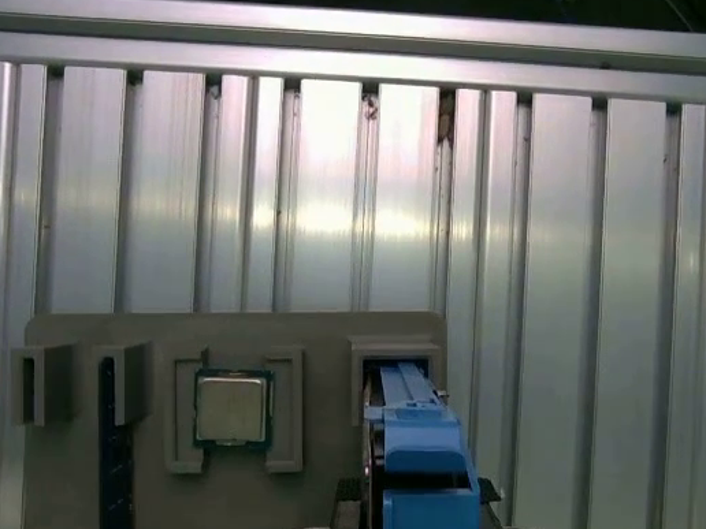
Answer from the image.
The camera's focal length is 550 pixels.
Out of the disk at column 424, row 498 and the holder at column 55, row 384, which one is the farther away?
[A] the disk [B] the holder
B
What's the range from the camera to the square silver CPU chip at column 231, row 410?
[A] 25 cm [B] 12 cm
A
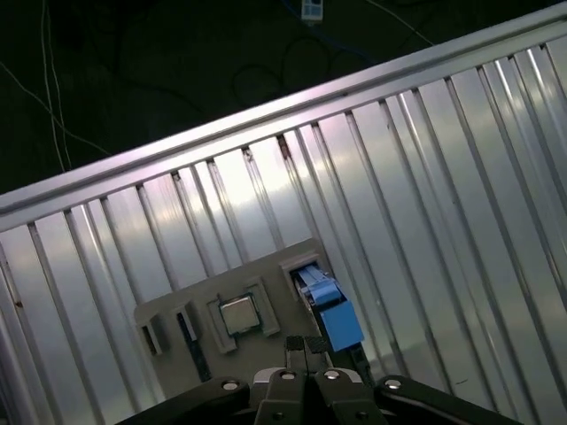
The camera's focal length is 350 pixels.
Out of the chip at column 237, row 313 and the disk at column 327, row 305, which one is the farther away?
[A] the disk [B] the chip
B
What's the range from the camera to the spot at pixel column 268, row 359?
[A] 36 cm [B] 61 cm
A
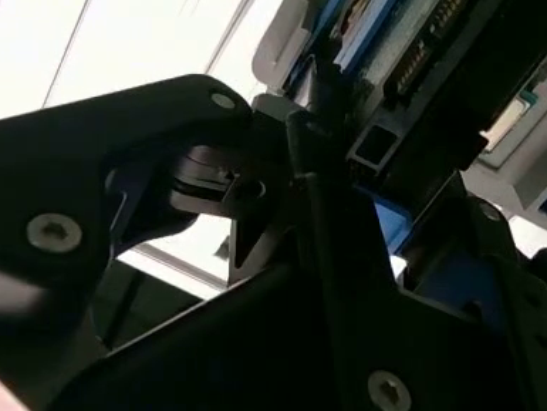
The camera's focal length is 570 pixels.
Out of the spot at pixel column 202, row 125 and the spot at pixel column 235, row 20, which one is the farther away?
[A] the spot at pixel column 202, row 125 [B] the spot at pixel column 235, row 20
B
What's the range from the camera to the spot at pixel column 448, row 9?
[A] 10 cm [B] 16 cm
A
